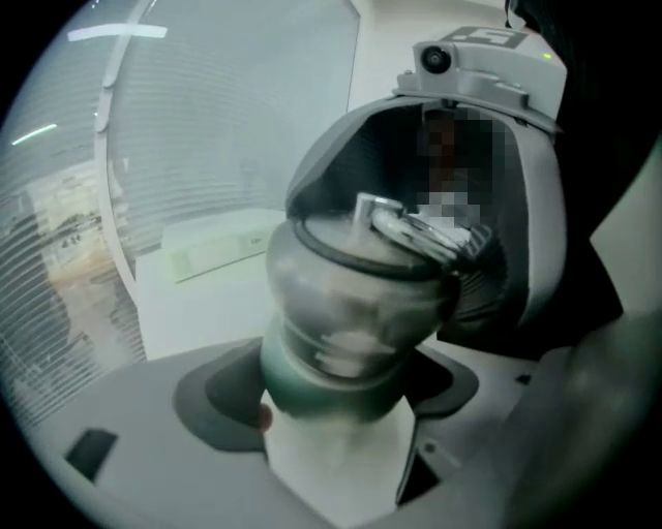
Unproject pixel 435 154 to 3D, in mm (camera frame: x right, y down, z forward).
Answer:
(73, -77, 85)

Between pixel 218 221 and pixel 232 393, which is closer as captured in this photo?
pixel 232 393

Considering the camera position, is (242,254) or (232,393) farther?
(242,254)

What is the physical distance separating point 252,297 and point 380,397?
0.641 feet

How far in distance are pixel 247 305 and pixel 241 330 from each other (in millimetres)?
41

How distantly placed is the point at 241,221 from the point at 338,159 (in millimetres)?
342

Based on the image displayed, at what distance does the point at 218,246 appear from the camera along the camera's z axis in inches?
9.32

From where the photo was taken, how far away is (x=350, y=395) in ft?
0.22

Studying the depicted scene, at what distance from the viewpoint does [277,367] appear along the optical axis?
3.02 inches

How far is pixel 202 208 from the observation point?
0.38 meters

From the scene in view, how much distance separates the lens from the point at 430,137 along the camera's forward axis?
7.6 cm

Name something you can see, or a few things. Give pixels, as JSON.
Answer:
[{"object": "green band", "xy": [301, 389]}]

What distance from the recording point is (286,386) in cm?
7.3

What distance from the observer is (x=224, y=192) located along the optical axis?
424 millimetres

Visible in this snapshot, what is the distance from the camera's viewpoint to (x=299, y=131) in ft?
1.85

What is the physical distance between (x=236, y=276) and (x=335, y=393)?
0.24m

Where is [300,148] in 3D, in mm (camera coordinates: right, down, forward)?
(-145, -524, 608)

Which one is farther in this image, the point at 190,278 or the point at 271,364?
the point at 190,278
